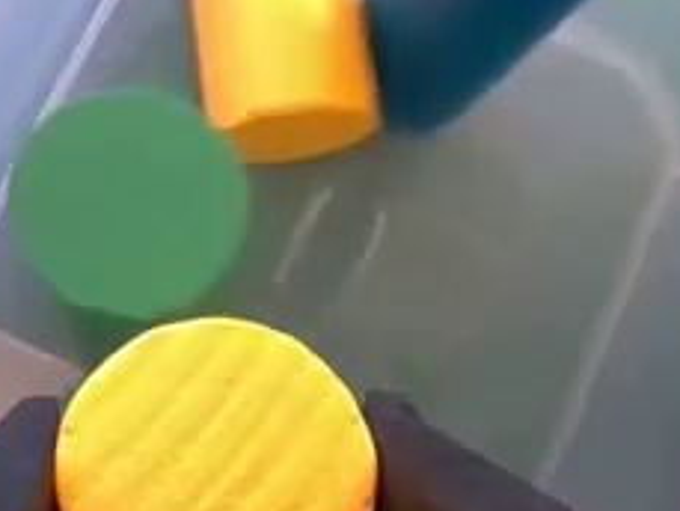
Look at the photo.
> Please tell me the depth of the yellow cylinder at pixel (218, 476) as seen from the camera.
about 0.087 metres
> Distance of pixel (325, 340) from camera < 0.1 metres? True or false?
false
> Find the distance between pixel (144, 158) and the camera.
about 0.141 metres
